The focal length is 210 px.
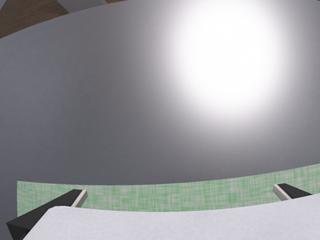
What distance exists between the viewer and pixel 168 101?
0.640ft

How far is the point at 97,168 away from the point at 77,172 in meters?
0.028

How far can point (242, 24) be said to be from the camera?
19.3 centimetres

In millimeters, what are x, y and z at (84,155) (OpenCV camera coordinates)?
(-81, 38, 210)

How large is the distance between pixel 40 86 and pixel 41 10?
2607 millimetres

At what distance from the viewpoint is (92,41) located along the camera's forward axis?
0.258m

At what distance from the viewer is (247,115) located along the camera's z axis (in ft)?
0.548

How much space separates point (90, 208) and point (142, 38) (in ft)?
0.640

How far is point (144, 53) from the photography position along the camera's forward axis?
0.221 meters

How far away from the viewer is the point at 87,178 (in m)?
0.201

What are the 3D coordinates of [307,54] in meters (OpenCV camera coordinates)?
(0.145, -0.064, 0.161)

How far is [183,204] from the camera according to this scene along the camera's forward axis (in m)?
0.162

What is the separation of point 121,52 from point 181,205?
0.178 meters

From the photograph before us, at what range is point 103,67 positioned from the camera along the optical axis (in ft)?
0.773

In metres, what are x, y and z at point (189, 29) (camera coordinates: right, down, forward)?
(0.032, -0.100, 0.212)

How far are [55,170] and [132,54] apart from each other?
6.38 inches

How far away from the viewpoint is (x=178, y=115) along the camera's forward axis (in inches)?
7.39
